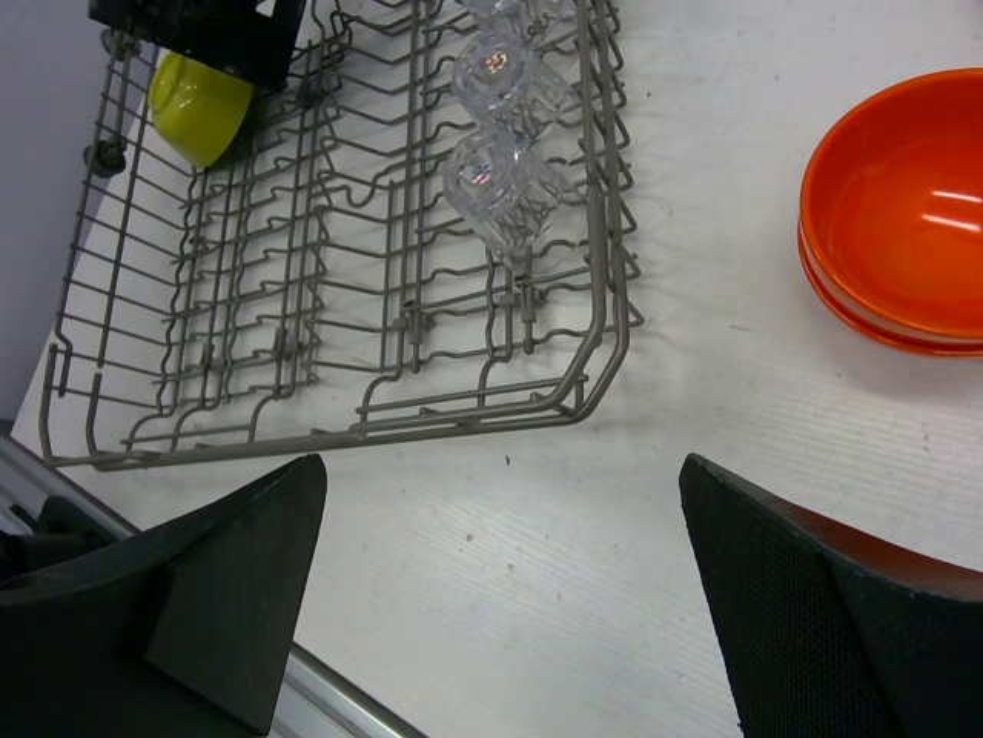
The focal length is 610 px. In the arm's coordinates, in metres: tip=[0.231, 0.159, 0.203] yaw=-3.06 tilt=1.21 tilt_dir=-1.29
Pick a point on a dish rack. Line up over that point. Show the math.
Dish rack: pixel (292, 299)
Spot straight below the gripper: (676, 502)
Error right in the image ~ -0.283 m
Error up in the image ~ 0.167 m
Image right, in the arm's axes = (cos(yaw), sin(yaw)) = (cos(-3.06), sin(-3.06)) = (-0.997, -0.082)
Image up, in the arm's axes = (-sin(yaw), cos(yaw)) = (0.082, -0.997)
Move = error right * image right + error up * image up = -0.283 * (-0.997, -0.082) + 0.167 * (0.082, -0.997) = (0.296, -0.143) m
Goal = tip + move = (0.231, 0.159) + (0.296, -0.143) = (0.527, 0.016) m
Distance to move = sqrt(0.296**2 + (-0.143)**2) = 0.329 m
Already lined up (within 0.02 m)? 0.329 >= 0.02, so no
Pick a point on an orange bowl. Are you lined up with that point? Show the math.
Orange bowl: pixel (893, 185)
Spot straight below the gripper: (676, 502)
Error right in the image ~ 0.112 m
Error up in the image ~ 0.122 m
Image right, in the arm's axes = (cos(yaw), sin(yaw)) = (cos(-3.06), sin(-3.06)) = (-0.997, -0.082)
Image up, in the arm's axes = (-sin(yaw), cos(yaw)) = (0.082, -0.997)
Move = error right * image right + error up * image up = 0.112 * (-0.997, -0.082) + 0.122 * (0.082, -0.997) = (-0.102, -0.131) m
Goal = tip + move = (0.231, 0.159) + (-0.102, -0.131) = (0.129, 0.028) m
Distance to move = sqrt((-0.102)**2 + (-0.131)**2) = 0.166 m
Lined up (within 0.02 m)? 0.166 >= 0.02, so no
